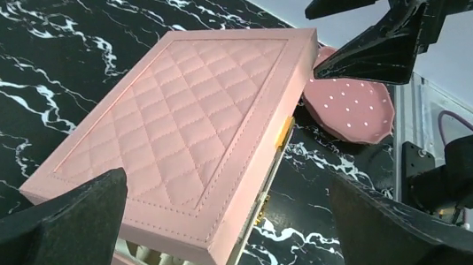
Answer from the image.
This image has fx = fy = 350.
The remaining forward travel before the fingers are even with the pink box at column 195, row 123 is 9.9 cm.
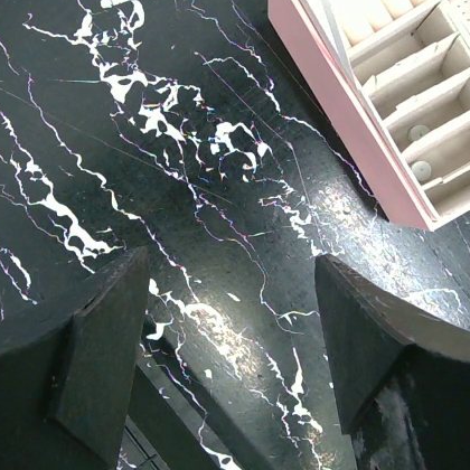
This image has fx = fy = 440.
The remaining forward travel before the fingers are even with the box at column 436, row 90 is 11.8 cm.
